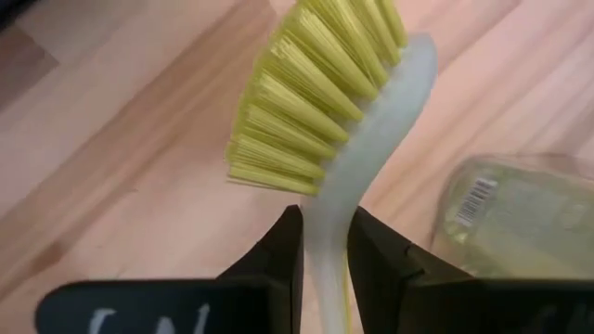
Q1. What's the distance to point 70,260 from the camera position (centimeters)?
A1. 13

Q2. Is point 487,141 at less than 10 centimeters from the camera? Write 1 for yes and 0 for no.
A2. 0

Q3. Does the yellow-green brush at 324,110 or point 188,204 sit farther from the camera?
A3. point 188,204

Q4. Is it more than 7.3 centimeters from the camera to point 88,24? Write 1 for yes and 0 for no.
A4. 1

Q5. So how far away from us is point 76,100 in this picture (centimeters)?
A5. 11

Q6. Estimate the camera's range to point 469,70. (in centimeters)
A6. 17

